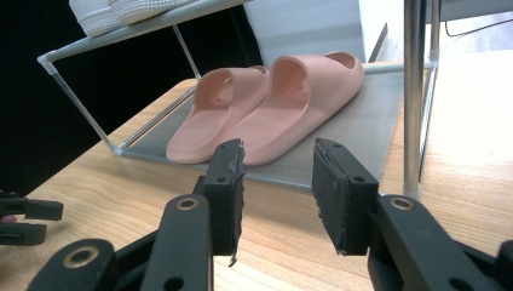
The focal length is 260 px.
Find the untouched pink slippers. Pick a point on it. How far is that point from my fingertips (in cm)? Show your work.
Where the fingertips would meet: pixel (276, 160), depth ≈ 11.2 cm
Untouched pink slippers: pixel (266, 106), depth ≈ 37.2 cm
Forward = object depth - fingertip depth = 37.2 - 11.2 = 26.0 cm
Right of the fingertips ≈ 0.7 cm
Down from the fingertips ≈ -6.1 cm
Total distance = √(forward² + right² + down²) = √(26.0² + 0.7² + (-6.1)²) = 26.7 cm
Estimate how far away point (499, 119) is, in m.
0.260
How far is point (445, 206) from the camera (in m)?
0.210
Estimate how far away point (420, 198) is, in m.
0.222
